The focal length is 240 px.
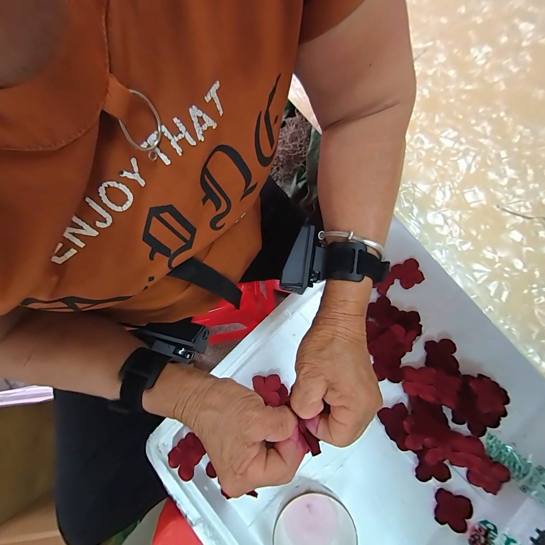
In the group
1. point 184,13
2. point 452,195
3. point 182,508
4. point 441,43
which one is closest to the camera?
point 184,13

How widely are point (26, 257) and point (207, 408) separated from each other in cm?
15.7

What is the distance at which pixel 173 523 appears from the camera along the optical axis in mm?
416

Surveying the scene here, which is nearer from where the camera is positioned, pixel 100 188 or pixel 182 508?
pixel 100 188

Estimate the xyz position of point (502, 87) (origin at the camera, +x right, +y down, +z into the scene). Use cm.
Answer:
(27.2, -21.9, 28.7)

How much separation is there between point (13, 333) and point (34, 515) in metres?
0.701

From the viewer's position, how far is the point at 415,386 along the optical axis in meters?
0.391

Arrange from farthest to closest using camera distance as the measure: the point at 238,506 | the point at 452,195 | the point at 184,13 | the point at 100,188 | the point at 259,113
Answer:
the point at 238,506
the point at 452,195
the point at 259,113
the point at 100,188
the point at 184,13

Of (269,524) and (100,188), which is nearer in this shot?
(100,188)

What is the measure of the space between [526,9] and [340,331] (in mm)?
470

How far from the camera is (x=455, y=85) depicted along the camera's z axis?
29.0 centimetres

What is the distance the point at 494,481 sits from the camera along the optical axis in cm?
36.5

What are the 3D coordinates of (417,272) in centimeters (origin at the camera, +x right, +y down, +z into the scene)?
(26.7, 0.0, 44.6)

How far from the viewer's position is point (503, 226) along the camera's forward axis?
0.847ft

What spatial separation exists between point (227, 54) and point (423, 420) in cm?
49.9

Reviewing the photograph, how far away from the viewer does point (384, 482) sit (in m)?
0.386

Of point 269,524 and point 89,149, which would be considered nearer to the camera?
point 89,149

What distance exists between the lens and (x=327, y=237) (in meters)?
0.240

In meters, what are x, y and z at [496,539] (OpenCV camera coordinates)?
(0.305, 0.364, 0.330)

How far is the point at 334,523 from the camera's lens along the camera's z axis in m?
0.353

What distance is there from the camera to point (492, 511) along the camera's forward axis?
353 mm

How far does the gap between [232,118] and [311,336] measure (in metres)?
0.177

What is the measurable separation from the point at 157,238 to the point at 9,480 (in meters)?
0.784
